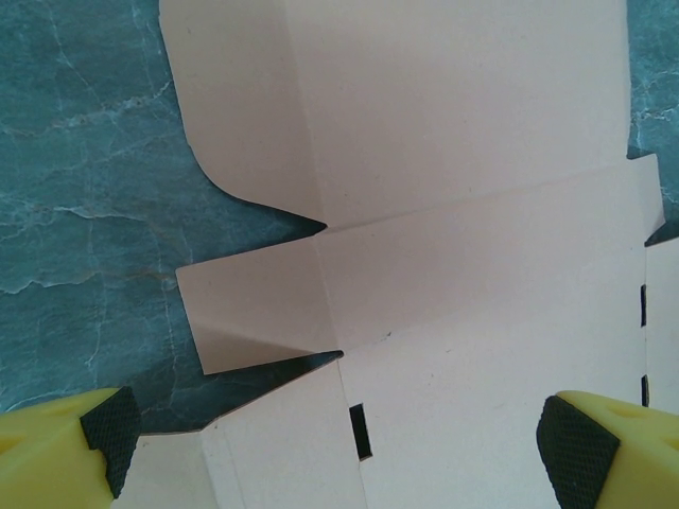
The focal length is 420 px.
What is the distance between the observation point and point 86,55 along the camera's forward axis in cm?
11.9

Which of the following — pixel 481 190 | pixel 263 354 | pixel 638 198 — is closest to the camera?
pixel 263 354

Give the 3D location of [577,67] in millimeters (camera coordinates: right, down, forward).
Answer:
(108, -84, 184)

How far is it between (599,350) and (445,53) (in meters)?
0.145

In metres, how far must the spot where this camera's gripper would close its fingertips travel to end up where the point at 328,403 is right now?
0.044

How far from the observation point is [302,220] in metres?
0.144

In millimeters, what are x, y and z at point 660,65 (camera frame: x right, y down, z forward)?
(162, -94, 205)

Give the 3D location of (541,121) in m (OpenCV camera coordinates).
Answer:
(0.088, -0.057, 0.175)

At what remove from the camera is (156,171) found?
0.127 metres

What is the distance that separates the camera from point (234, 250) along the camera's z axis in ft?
0.447

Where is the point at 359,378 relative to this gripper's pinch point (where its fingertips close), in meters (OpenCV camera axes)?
(0.007, 0.007, 0.049)

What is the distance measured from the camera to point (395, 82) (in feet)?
0.494

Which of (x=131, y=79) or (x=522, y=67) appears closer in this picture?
(x=131, y=79)

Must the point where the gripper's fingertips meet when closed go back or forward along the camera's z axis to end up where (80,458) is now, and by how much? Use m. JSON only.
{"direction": "back", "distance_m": 0.019}

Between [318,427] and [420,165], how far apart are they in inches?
3.86

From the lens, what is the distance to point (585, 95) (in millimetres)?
186

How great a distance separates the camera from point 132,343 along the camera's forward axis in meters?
0.126

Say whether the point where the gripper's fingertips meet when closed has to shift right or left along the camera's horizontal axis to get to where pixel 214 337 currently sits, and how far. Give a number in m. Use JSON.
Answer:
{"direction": "left", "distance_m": 0.040}

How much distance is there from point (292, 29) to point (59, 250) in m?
0.100

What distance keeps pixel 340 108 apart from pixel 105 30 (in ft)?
0.242

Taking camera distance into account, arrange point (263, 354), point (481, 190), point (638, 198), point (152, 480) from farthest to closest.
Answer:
point (638, 198)
point (481, 190)
point (263, 354)
point (152, 480)

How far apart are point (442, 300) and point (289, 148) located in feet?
0.256

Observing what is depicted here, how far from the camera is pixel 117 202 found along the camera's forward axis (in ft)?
0.404

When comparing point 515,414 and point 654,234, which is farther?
point 654,234

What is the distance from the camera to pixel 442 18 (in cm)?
15.7

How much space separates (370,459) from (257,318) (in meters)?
0.063
